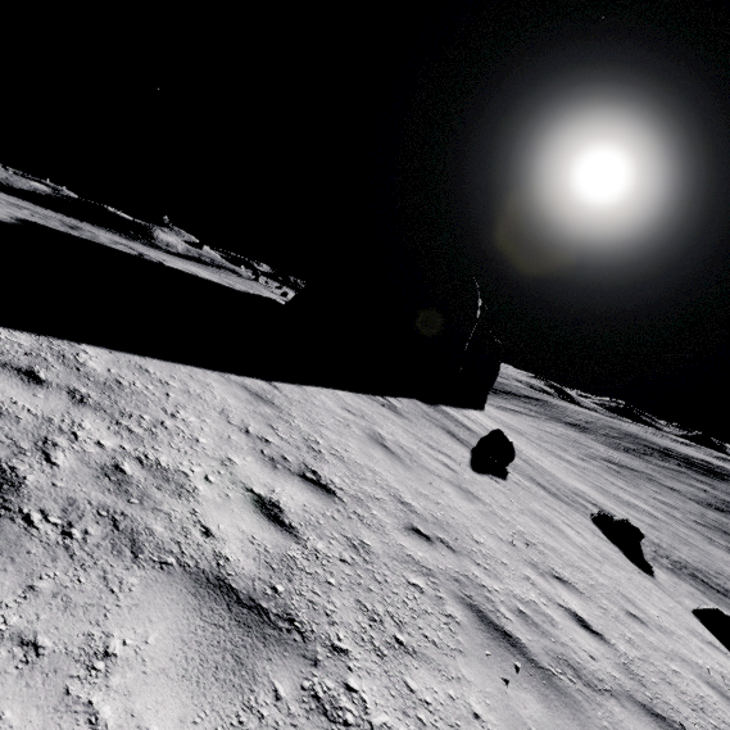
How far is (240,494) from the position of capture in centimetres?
363

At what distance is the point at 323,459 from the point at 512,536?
356cm

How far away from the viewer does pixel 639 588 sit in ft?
26.7

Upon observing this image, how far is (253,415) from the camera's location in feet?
18.2

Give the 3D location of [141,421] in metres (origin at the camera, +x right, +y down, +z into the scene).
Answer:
(-2.04, 0.53, 3.87)

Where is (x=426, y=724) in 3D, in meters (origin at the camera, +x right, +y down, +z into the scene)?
(0.37, 2.11, 2.40)

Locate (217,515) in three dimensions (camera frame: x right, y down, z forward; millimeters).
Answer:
(-1119, 1156, 3193)

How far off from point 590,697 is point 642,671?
163cm

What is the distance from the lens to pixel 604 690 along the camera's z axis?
376 cm

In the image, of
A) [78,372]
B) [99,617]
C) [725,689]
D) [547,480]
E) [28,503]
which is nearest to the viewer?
[99,617]

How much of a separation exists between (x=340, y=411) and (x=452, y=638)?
5.32m

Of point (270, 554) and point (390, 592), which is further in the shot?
point (390, 592)

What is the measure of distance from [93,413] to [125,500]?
44.6 inches

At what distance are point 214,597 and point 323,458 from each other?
3.04 meters

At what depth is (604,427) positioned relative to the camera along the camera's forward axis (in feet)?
209

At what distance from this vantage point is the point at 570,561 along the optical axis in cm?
707

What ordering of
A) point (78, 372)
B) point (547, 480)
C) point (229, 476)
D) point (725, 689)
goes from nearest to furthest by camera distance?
point (229, 476) < point (78, 372) < point (725, 689) < point (547, 480)

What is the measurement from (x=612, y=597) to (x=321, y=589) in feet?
19.4

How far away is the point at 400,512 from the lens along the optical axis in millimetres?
5157

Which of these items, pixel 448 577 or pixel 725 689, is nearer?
pixel 448 577

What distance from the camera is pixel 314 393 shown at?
8.63 meters

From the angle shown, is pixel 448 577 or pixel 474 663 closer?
pixel 474 663

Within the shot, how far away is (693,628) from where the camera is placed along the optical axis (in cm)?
765
